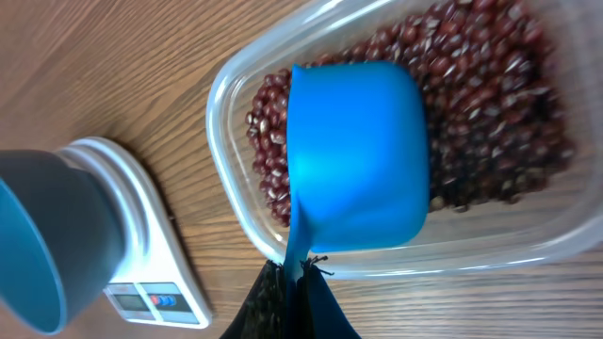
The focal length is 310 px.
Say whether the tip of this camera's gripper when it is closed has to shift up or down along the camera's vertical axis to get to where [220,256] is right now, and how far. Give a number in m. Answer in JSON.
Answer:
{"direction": "down", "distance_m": 0.049}

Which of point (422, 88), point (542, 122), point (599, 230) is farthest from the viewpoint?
point (422, 88)

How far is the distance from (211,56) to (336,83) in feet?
0.50

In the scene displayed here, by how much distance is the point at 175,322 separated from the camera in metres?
0.33

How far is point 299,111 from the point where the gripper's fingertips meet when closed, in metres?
0.06

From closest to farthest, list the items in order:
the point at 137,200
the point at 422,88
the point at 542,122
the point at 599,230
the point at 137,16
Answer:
the point at 599,230 < the point at 542,122 < the point at 422,88 < the point at 137,16 < the point at 137,200

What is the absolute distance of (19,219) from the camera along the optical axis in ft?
1.02

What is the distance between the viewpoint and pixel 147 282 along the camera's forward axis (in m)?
0.32

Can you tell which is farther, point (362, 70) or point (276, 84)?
point (276, 84)

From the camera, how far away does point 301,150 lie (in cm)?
10.0

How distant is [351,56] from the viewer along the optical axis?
0.448 ft

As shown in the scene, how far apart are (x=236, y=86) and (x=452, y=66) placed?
0.10 meters

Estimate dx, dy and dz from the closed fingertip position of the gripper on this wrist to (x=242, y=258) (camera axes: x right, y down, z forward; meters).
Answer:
(-0.051, 0.047, 0.181)

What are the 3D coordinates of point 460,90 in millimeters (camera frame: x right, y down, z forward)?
(70, -33, 132)

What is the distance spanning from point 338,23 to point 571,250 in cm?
11.5

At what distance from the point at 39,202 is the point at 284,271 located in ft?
0.72

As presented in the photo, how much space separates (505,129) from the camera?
125 millimetres

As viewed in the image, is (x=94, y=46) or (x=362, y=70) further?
(x=94, y=46)

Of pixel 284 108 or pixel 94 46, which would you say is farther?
pixel 94 46

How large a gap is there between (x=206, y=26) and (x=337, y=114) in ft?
0.55

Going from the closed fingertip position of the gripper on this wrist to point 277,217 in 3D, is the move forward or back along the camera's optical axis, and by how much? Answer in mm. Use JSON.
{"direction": "forward", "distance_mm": 64}

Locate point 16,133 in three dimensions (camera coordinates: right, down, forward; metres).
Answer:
(-0.366, -0.045, 0.392)

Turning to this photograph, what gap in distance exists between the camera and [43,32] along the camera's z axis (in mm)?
307

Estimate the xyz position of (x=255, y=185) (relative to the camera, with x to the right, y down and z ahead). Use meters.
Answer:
(-0.023, 0.009, 0.161)

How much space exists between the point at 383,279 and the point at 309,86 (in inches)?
6.49

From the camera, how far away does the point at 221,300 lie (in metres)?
0.31

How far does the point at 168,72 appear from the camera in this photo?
252 millimetres
